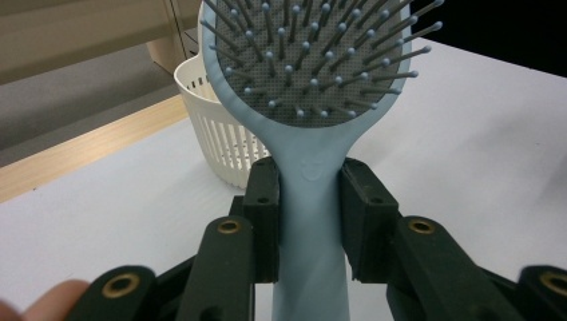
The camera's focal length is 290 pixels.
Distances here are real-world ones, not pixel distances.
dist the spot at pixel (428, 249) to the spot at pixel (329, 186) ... 0.037 meters
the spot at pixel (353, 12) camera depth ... 0.080 meters
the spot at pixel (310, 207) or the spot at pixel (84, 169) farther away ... the spot at pixel (84, 169)
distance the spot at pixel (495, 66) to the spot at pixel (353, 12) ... 0.490 meters
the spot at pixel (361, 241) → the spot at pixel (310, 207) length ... 0.020 meters
